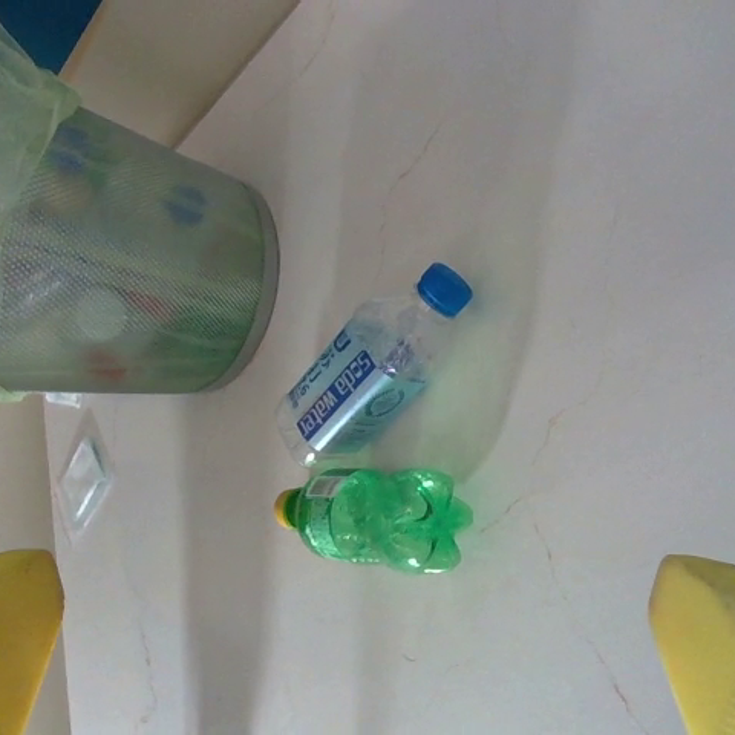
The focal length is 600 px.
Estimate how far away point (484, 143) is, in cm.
39.6
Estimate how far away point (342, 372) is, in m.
0.386
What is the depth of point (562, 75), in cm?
36.2
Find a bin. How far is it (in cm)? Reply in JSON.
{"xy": [135, 290], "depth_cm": 43.0}
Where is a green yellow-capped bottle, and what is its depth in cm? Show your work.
Pixel: (382, 521)
Opposite edges: (374, 470), (374, 564)
Apparent span = 564 - 470 = 94 px
True span ≈ 5.6 cm
Distance = focal length · true span / apparent span = 600 · 5.6 / 94 = 35.7 cm
